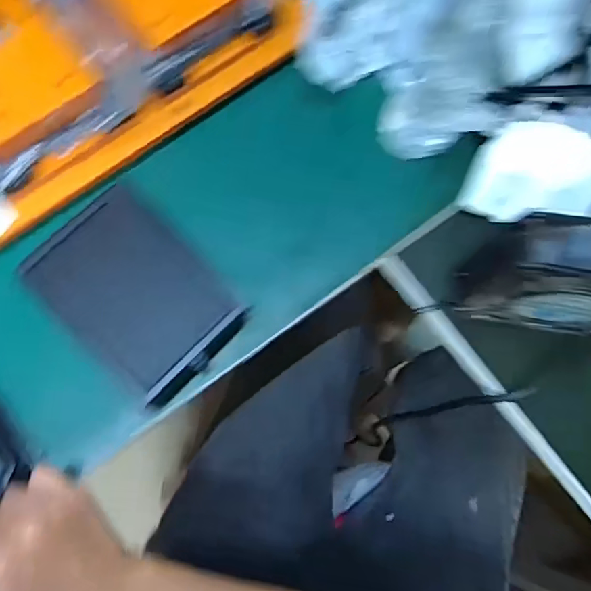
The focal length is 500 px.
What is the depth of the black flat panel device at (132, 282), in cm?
41.6
